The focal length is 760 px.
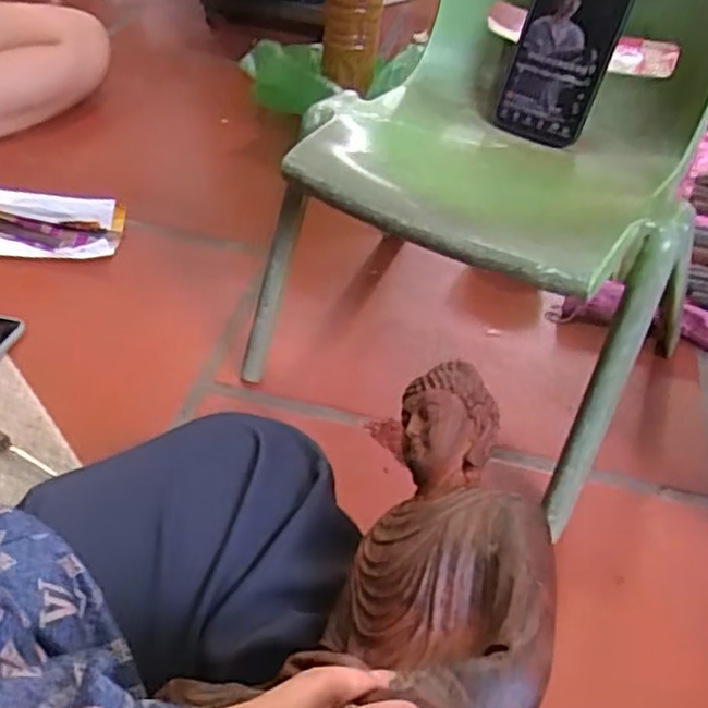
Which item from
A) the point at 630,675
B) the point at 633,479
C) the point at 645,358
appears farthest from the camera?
the point at 645,358

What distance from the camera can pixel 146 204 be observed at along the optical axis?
1.058 metres

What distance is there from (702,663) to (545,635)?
0.334 m

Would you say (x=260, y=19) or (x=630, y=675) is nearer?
(x=630, y=675)

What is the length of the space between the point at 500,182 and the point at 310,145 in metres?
0.153

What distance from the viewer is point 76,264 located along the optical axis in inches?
35.00

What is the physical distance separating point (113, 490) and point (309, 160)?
0.311 m

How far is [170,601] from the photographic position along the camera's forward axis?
0.397 meters

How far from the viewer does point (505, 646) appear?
1.057 feet

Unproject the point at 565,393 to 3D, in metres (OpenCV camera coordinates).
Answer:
(0.216, 0.041, 0.787)

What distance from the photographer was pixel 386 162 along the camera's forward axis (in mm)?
598

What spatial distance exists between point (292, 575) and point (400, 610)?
8.4cm

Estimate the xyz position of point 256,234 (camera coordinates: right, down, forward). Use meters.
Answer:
(-0.129, -0.158, 0.996)

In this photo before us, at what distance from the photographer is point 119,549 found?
0.404m

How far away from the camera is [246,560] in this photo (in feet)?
1.353

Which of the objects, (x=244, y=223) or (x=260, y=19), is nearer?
(x=244, y=223)

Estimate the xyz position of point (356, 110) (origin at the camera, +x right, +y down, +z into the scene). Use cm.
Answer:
(0.2, -20.8, 65.1)

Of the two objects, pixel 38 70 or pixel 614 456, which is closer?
pixel 614 456

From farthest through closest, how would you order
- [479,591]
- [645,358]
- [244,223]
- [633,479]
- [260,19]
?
[260,19]
[244,223]
[645,358]
[633,479]
[479,591]

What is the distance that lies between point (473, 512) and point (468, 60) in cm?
49.2

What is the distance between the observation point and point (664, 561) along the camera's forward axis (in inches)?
25.55

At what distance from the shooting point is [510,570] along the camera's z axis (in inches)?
13.71

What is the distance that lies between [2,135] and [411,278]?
63.8 centimetres
